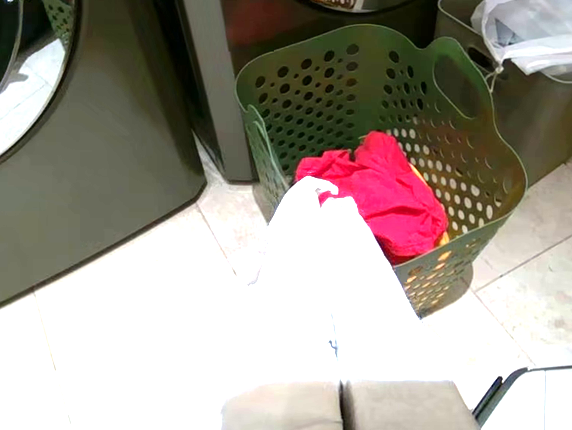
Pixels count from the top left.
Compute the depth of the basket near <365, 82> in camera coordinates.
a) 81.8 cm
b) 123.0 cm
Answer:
a
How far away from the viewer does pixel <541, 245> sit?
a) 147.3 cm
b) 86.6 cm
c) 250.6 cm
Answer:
b
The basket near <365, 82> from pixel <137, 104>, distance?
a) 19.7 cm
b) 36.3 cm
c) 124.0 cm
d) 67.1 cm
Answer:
b
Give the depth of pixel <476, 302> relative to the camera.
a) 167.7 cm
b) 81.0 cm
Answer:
b
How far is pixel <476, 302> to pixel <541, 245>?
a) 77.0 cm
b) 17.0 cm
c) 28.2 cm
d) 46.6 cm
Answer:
b
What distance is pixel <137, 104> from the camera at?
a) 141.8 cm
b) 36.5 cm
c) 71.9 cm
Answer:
c
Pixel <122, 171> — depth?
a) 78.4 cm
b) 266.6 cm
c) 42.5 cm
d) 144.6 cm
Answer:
a
